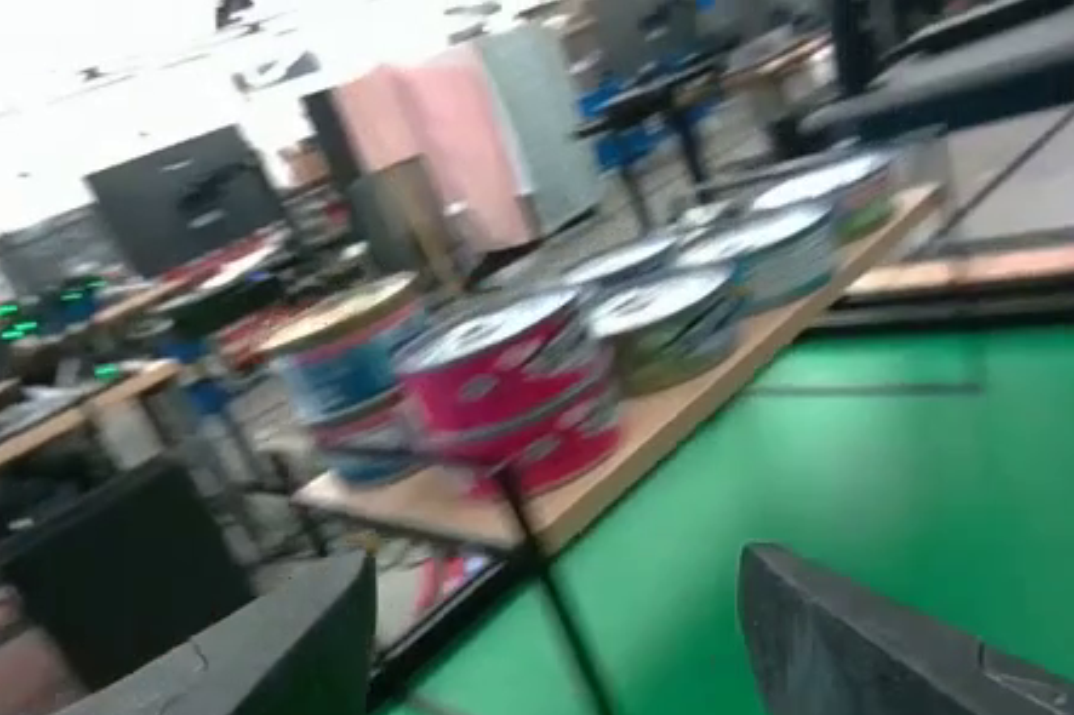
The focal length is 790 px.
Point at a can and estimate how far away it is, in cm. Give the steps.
Position in the image: (507, 357)
Opposite edges: (412, 403), (582, 324)
Span in the image = sqrt((582 - 412)**2 + (403 - 324)**2) = 187 px
Actual span ~ 7.5 cm
Depth = focal length * actual span / span in the image = 790 * 7.5 / 187 = 31.7 cm
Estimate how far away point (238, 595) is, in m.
2.587
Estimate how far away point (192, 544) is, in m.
2.481
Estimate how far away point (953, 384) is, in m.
0.557
